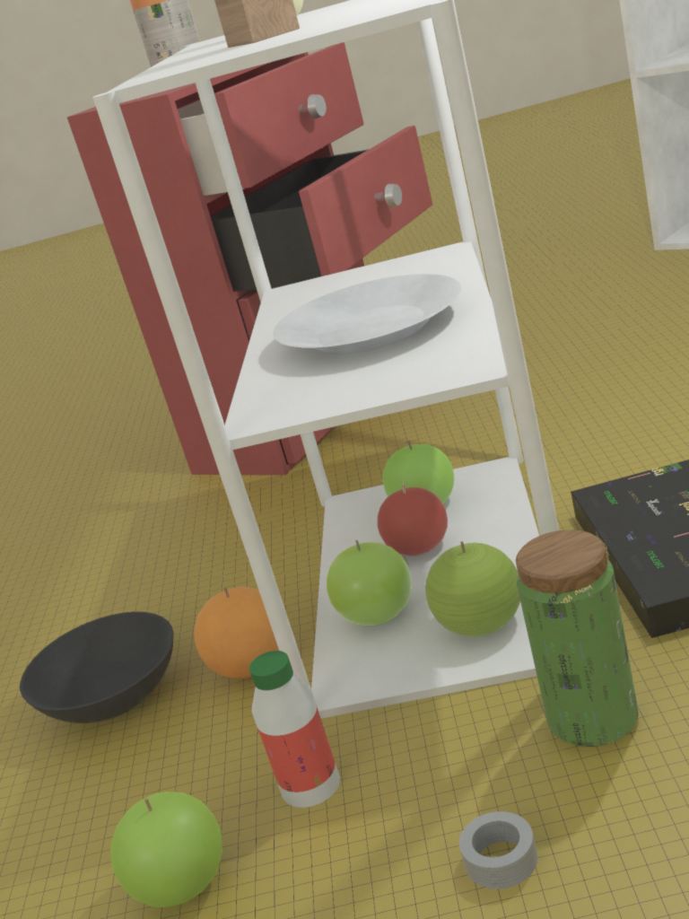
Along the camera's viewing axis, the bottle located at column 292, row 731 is 80 cm out.
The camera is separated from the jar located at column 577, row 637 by 76 cm.
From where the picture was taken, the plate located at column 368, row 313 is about 99 cm away.
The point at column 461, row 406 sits 143 cm from the camera.
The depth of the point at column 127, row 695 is 96 cm.
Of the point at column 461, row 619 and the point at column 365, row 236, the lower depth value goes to the point at column 461, row 619.
